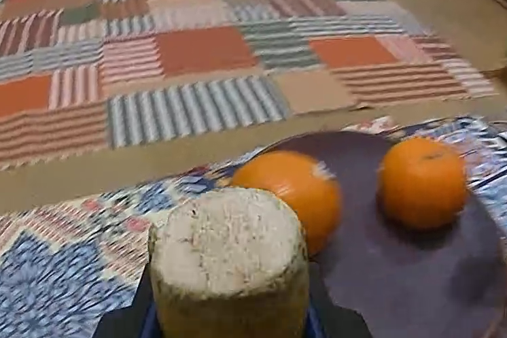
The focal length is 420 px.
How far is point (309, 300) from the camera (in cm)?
10.0
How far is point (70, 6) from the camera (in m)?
0.960
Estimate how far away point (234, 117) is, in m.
0.661
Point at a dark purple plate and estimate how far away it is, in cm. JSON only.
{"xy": [427, 294], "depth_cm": 23.5}
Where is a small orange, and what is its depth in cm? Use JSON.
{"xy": [299, 180], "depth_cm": 22.6}
